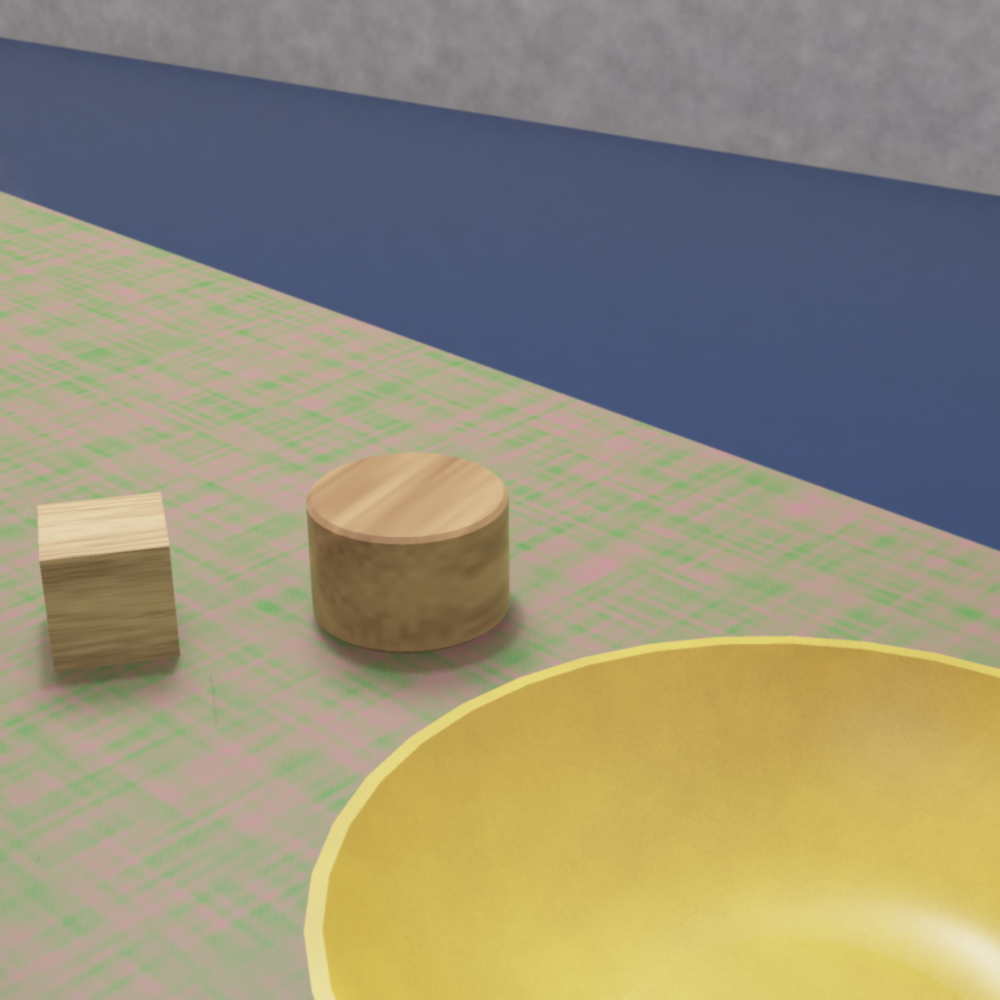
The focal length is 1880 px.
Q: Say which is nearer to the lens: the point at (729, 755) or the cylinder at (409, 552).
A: point at (729, 755)
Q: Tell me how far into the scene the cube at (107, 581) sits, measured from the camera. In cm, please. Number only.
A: 45.9
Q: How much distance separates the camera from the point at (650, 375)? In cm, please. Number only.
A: 286.7
